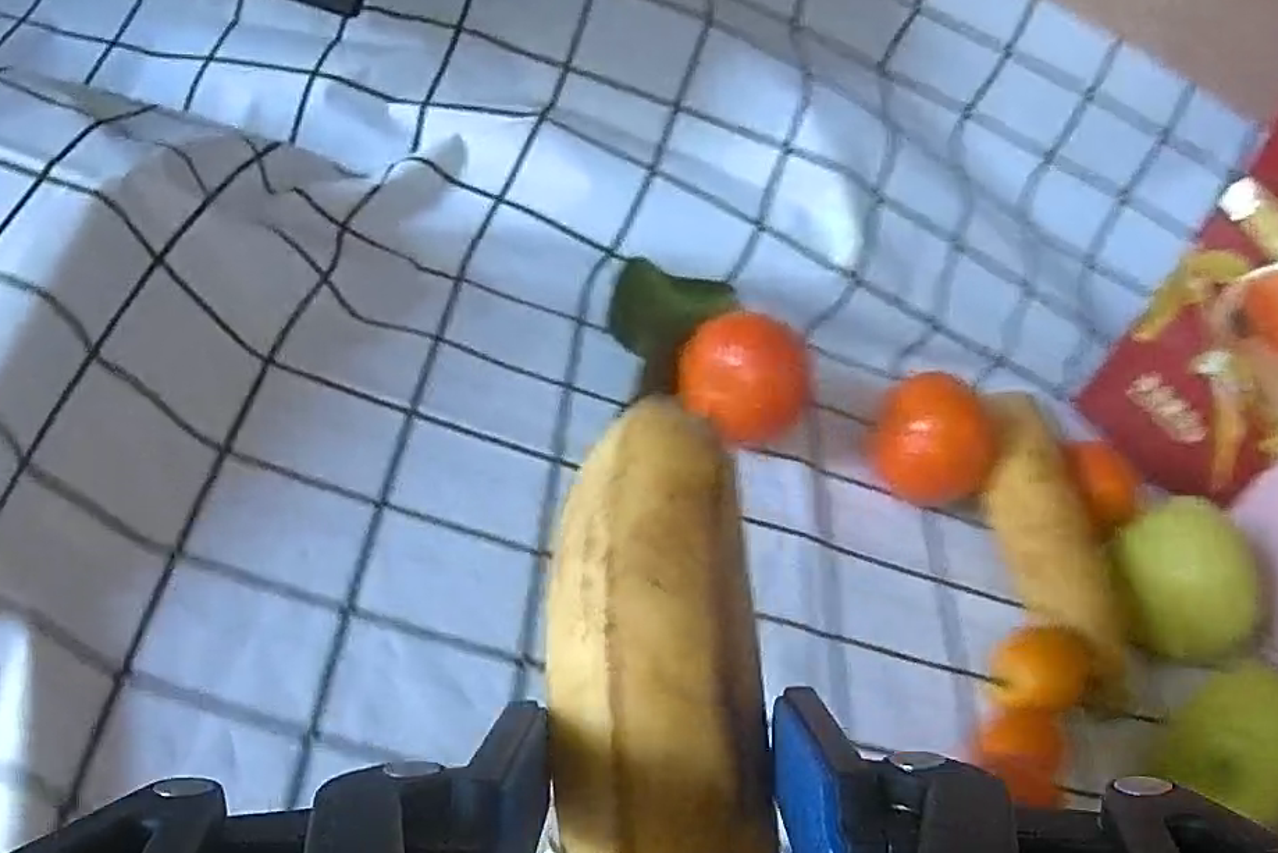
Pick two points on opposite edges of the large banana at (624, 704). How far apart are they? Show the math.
True size ≈ 2.8 cm
Edges: (549, 711), (761, 693)
Size in pixels = √((761 − 549)² + (711 − 693)²) = 213 px
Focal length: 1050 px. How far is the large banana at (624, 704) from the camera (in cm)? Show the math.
Distance = focal length × true size / size in pixels = 1050 × 2.8 / 213 = 13.8 cm
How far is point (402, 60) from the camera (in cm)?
37.9
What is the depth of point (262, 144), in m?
0.333
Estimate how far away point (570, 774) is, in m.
0.131
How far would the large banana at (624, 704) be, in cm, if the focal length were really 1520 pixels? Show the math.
Distance = focal length × true size / size in pixels = 1520 × 2.8 / 213 = 20.0 cm
